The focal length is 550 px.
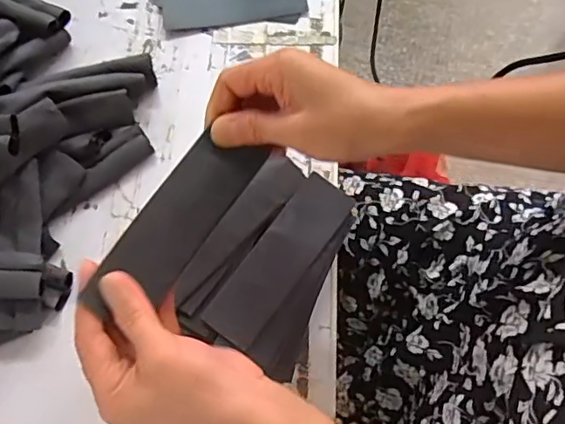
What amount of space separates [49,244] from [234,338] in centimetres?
19.8

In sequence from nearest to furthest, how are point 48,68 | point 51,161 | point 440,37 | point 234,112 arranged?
point 234,112 → point 51,161 → point 48,68 → point 440,37

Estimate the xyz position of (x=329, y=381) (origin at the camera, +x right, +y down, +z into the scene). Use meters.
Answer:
(0.039, 0.141, 0.459)

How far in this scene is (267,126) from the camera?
347 millimetres

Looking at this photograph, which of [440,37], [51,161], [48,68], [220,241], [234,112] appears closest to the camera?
[234,112]

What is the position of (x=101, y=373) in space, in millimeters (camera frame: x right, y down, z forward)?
(-104, 93, 317)

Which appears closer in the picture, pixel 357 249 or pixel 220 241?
pixel 220 241

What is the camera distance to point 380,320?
2.023 ft

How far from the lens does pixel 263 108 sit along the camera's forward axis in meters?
0.357

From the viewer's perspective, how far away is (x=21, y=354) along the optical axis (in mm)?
476

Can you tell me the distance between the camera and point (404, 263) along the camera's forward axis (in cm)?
56.6

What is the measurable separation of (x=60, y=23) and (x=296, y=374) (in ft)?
1.331

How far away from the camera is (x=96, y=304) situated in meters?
0.326

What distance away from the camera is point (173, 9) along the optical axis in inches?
22.72

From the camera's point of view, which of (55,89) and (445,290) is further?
(445,290)

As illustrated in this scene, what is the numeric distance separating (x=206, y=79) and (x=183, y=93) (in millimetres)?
28

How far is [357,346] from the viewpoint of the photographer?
2.159ft

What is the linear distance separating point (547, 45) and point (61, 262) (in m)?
1.403

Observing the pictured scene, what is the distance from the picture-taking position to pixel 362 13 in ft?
4.947

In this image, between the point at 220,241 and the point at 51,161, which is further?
the point at 51,161

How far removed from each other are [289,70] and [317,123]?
0.037 meters

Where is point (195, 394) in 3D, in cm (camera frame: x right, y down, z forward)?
(-4.8, 10.1, 30.5)

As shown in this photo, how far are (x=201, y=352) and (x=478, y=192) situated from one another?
38.6 centimetres
